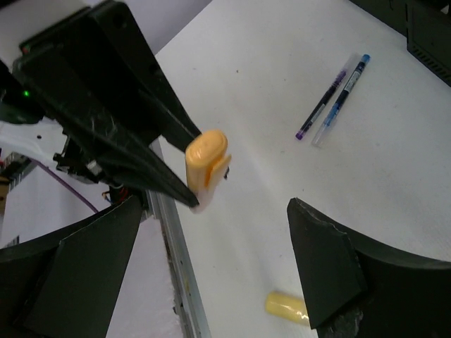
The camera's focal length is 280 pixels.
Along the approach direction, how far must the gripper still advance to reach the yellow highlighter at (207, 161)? 10 mm
